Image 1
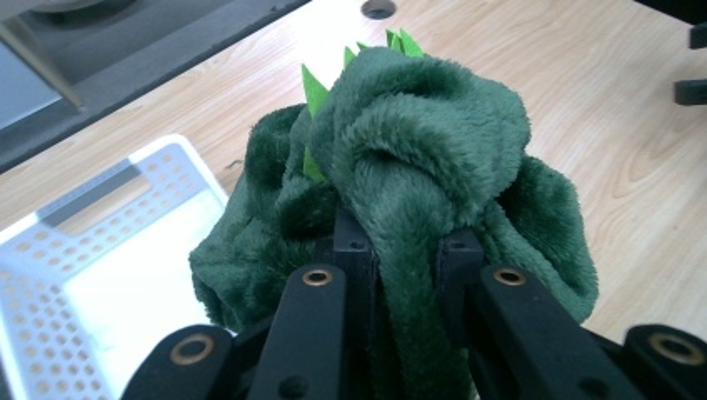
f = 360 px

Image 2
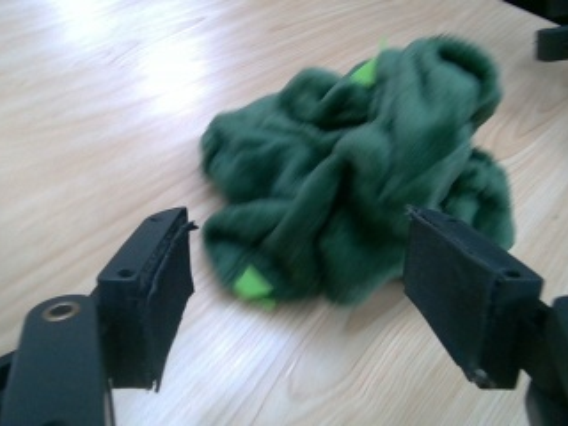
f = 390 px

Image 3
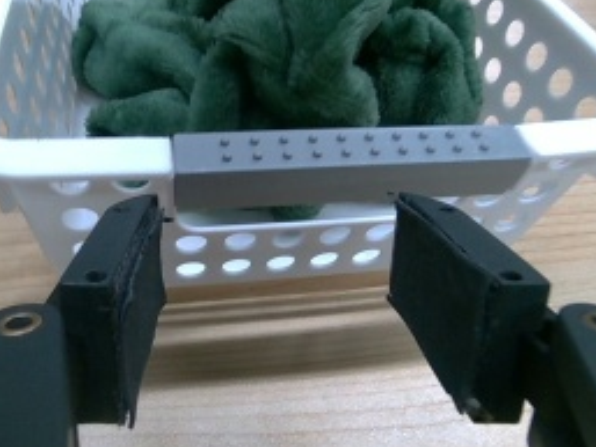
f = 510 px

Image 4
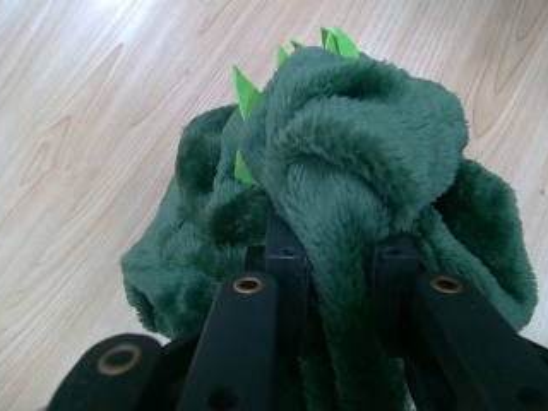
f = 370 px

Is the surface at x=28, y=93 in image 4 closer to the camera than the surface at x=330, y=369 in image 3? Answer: nope
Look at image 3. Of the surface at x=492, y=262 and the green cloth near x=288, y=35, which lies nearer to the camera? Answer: surface at x=492, y=262
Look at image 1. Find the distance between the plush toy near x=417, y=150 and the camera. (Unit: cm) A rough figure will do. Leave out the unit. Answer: 7
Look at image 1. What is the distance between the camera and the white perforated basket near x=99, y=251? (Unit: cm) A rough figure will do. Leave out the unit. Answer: 33
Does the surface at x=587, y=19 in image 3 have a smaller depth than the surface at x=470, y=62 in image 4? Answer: nope
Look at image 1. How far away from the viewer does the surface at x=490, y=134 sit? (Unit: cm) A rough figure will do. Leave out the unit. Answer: 7
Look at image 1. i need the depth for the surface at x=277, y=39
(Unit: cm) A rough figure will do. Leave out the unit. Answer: 48
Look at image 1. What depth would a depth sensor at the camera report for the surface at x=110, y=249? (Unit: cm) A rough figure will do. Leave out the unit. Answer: 34
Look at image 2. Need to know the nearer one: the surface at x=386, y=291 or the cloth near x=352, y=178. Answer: cloth near x=352, y=178
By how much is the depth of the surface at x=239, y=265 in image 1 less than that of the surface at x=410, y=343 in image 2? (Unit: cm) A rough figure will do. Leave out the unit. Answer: 8
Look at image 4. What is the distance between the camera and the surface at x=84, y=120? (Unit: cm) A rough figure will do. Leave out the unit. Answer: 28
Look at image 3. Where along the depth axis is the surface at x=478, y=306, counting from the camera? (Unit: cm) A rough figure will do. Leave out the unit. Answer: 8
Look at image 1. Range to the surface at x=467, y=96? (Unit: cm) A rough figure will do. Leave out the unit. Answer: 8
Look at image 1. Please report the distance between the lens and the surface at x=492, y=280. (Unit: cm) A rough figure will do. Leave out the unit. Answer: 7
